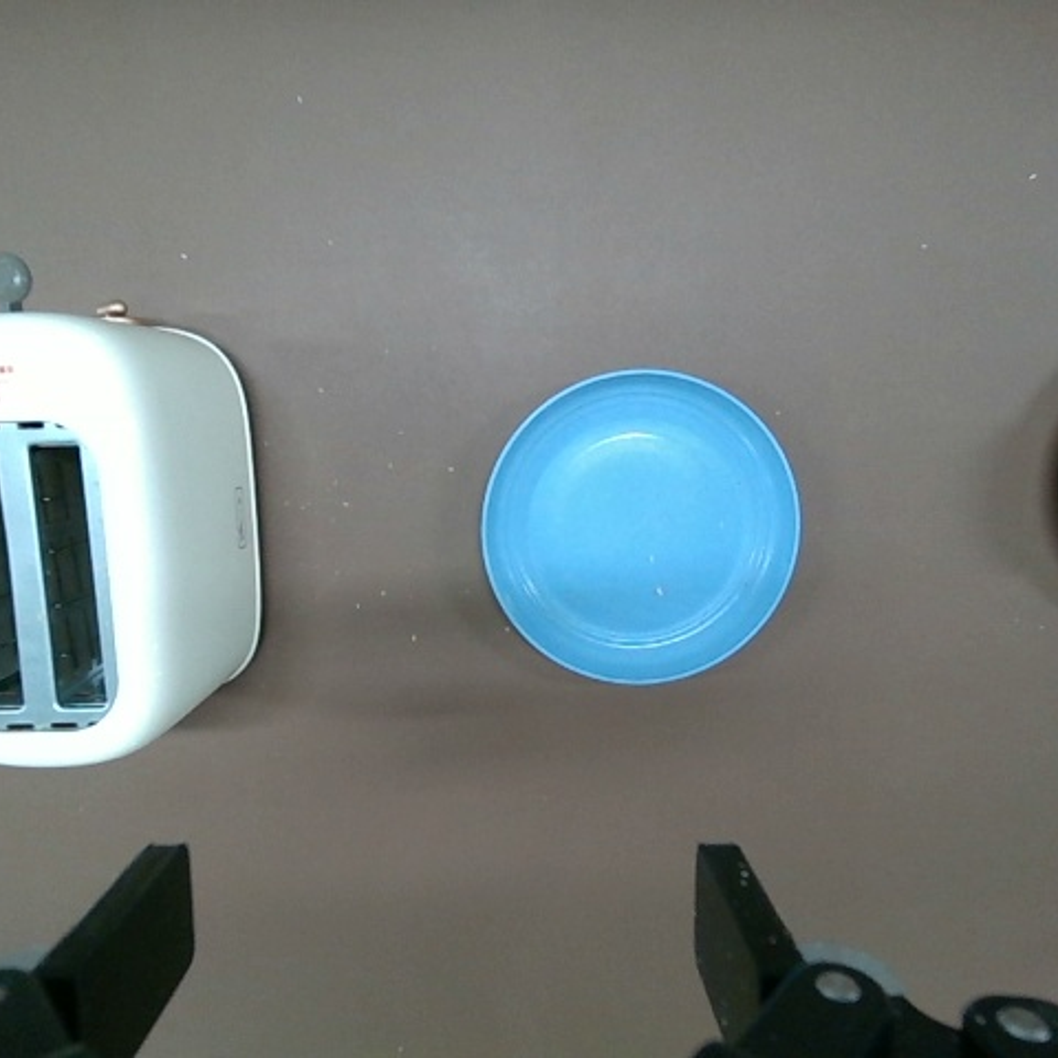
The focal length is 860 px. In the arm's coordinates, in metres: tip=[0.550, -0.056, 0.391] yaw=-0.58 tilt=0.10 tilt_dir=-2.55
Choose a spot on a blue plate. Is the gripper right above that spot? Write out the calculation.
Blue plate: pixel (642, 523)
Where the gripper would land: (507, 528)
Error right in the picture ≈ 0.087 m
Error up in the picture ≈ 0.002 m
Picture right, in the arm's axes = (cos(yaw), sin(yaw)) = (cos(-0.58), sin(-0.58)) = (0.836, -0.548)
Picture up, in the arm's axes = (-sin(yaw), cos(yaw)) = (0.548, 0.836)
Move = error right · picture right + error up · picture up = 0.087 · (0.836, -0.548) + 0.002 · (0.548, 0.836) = (0.074, -0.046) m
Target = tip + move = (0.550, -0.056) + (0.074, -0.046) = (0.624, -0.102) m
Distance to move = √(0.074² + (-0.046)²) = 0.087 m
Lined up (within 0.02 m)? 0.087 ≥ 0.02, so no
